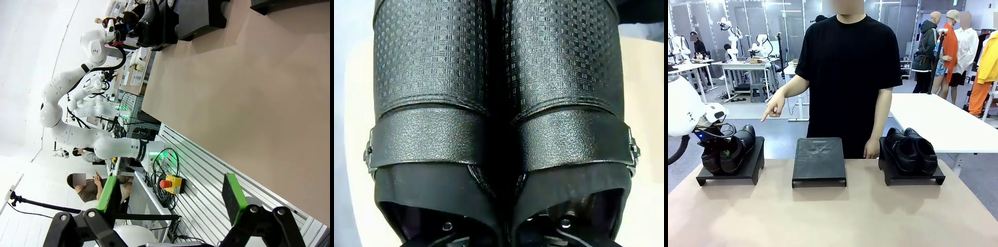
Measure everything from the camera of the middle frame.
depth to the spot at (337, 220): 113 cm
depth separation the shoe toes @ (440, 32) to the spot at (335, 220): 103 cm
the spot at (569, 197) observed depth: 9 cm
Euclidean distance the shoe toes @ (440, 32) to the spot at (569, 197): 9 cm
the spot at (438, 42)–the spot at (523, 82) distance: 4 cm
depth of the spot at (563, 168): 9 cm
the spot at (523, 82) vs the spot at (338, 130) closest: the spot at (523, 82)
